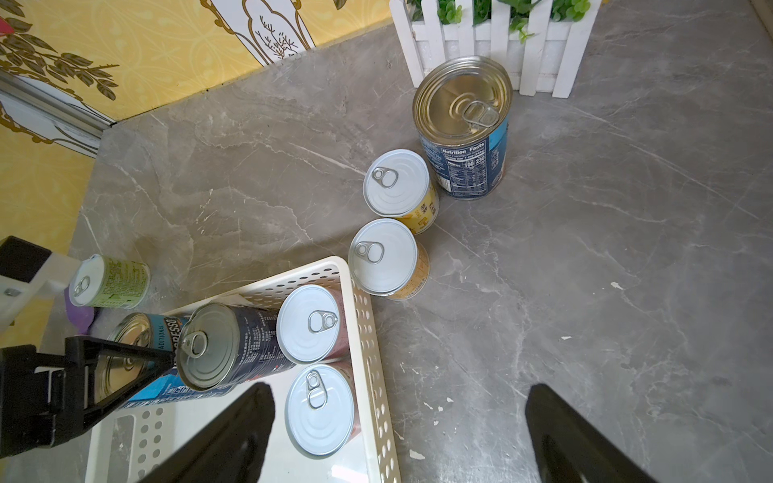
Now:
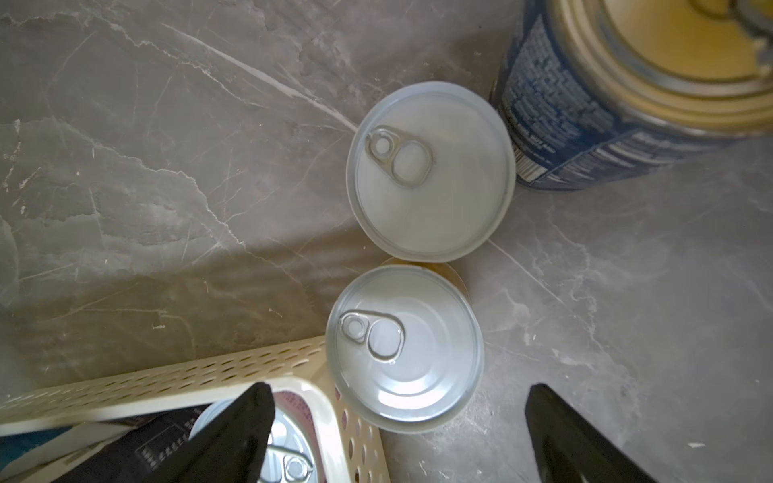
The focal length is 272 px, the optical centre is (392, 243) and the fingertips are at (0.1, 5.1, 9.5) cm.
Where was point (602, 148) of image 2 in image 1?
[447, 160]
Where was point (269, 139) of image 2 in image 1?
[331, 187]
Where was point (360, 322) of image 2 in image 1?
[364, 246]
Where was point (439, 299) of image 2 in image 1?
[399, 233]
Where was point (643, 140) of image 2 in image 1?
[447, 152]
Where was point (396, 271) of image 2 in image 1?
[380, 221]
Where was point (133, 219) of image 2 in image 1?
[257, 231]
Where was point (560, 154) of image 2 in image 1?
[445, 169]
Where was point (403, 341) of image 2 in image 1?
[383, 254]
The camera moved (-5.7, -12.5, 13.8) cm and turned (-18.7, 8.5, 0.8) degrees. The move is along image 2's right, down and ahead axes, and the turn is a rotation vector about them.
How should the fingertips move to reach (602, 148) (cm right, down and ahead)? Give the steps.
Same point in image 1: (447, 160)
Lens distortion: small
Corrected for the turn = (447, 160) rotated by (18.7, -8.5, -0.8) degrees = (409, 50)
Parallax in x = 409 − 602 = -193 px
Pixels from centre = 409 − 392 = 17 px
Depth = (focal length × move right − pixels from centre × move ahead) ÷ parallax = (272 × (-5.7) − 17 × 13.8) ÷ (-193) = (-1550.4 − 234.6) ÷ (-193) = -1785 ÷ (-193) = 9.2 cm
Right of the camera ≈ 7.1 cm
Down from the camera ≈ -3.0 cm
From the fingertips = (right, down, depth) − fingertips = (7.1, -3.0, 9.2) − (0.1, 5.1, 9.5) = (7.0, -8.1, -0.3) cm
Would the fingertips close on that exact spot? no
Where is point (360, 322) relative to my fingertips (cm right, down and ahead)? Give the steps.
Same point in image 1: (364, 246)
Lens distortion: small
Corrected for the turn = (364, 246) rotated by (18.7, -8.5, -0.8) degrees = (319, 154)
Parallax in y = 154 − 322 = -168 px
Pixels from centre = 154 − 243 = -89 px
Depth = (focal length × move down − pixels from centre × move ahead) ÷ parallax = (272 × (-12.5) − (-89) × 13.8) ÷ (-168) = (-3400 − (-1228.2)) ÷ (-168) = -2171.8 ÷ (-168) = 12.9 cm
Right of the camera ≈ -1.5 cm
Down from the camera ≈ 3.5 cm
From the fingertips = (right, down, depth) − fingertips = (-1.5, 3.5, 12.9) − (0.1, 5.1, 9.5) = (-1.6, -1.6, 3.4) cm
Would the fingertips close on that exact spot? no
